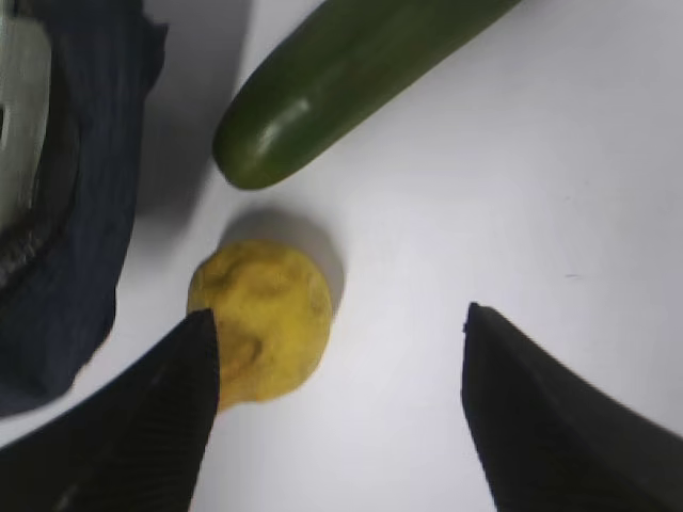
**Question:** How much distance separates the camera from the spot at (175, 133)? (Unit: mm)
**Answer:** 281 millimetres

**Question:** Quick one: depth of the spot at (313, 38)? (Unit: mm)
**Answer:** 228 millimetres

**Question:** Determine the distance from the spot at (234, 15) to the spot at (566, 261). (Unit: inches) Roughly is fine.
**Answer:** 8 inches

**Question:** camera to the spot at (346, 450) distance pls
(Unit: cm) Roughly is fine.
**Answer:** 30 centimetres

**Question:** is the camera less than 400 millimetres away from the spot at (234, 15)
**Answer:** yes

